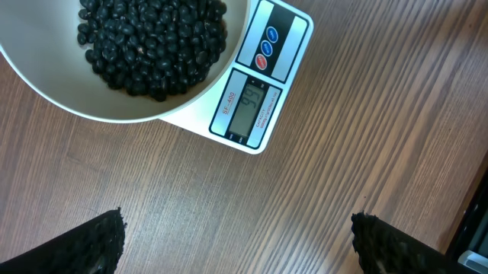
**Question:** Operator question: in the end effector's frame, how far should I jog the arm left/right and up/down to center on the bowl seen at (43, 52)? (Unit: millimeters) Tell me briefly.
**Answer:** Move the gripper 148 mm left and 50 mm up.

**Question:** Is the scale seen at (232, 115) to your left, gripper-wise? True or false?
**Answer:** True

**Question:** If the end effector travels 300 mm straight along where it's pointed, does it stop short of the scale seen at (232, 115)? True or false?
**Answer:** False

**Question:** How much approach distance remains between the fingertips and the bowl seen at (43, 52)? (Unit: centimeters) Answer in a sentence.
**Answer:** In the gripper's forward direction, the gap from the tips to the bowl seen at (43, 52) measures 11.9 cm.

